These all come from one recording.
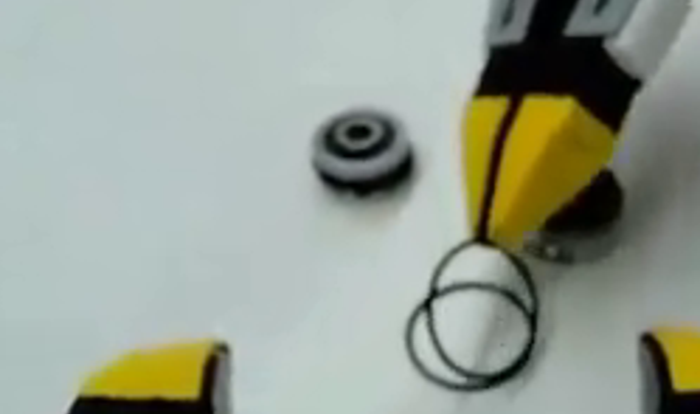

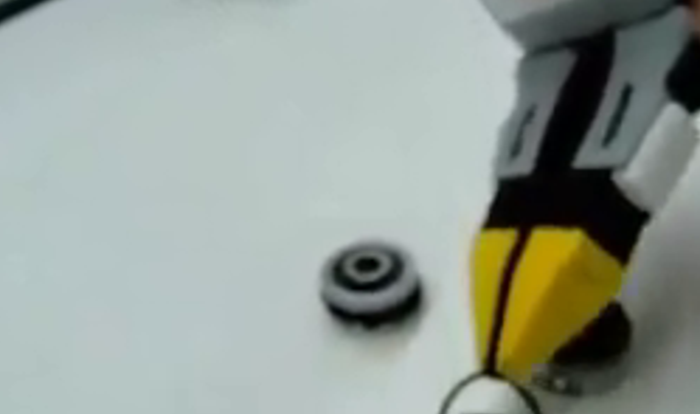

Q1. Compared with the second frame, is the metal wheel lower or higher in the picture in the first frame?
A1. higher

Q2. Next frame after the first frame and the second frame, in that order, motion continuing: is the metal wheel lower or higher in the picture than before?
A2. lower

